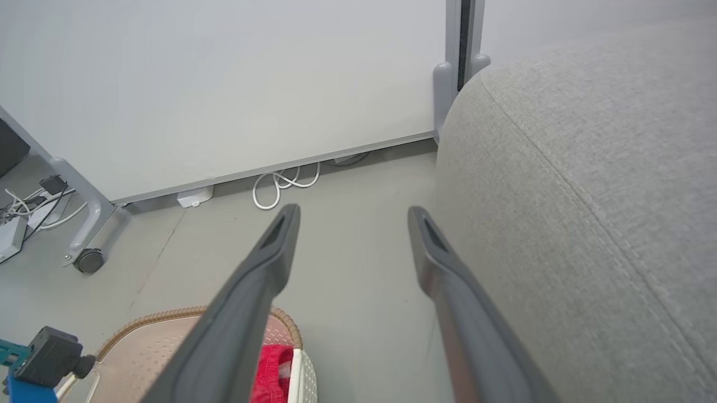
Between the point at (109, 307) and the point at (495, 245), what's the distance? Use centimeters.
~79.4 centimeters
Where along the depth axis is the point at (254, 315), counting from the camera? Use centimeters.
~6.7 centimeters
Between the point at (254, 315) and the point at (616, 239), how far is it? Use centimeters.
~17.6 centimeters
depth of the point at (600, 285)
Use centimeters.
~13.6 centimeters
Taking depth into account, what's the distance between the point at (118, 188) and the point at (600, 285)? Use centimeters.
~98.4 centimeters
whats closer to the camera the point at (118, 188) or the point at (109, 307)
the point at (109, 307)
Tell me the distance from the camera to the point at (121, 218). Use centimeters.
~82.4 centimeters
